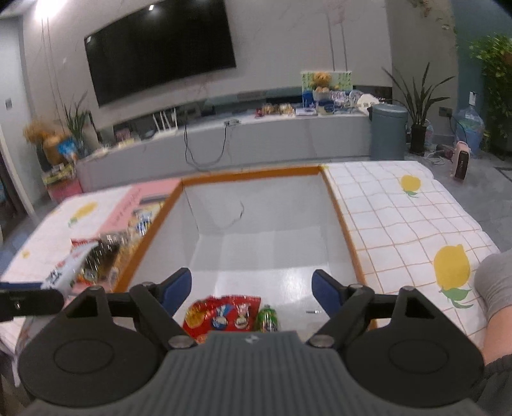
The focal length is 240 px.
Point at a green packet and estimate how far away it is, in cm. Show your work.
Position in the image: (268, 318)
Edge pixels: (256, 318), (277, 318)
Span in pixels = 277 − 256 = 21 px
True span ≈ 2.2 cm
Distance from the camera = focal length × true span / span in pixels = 240 × 2.2 / 21 = 25.1 cm
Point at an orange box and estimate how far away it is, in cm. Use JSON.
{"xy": [252, 178], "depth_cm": 33.9}
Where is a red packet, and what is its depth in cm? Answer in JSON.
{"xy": [220, 315], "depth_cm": 24.8}
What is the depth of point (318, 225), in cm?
37.6
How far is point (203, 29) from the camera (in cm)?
123.1
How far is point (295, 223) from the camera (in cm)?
37.9
